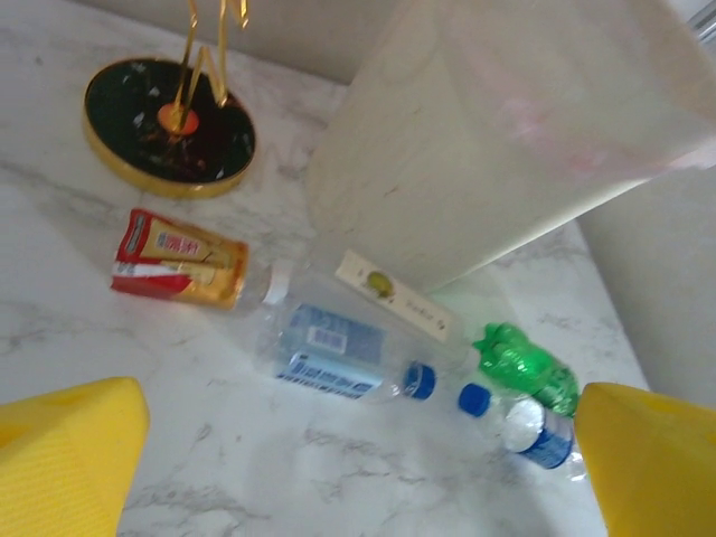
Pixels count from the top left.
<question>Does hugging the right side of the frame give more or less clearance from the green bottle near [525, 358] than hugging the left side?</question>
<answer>less</answer>
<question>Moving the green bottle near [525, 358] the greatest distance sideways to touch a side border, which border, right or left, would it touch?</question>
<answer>left</answer>
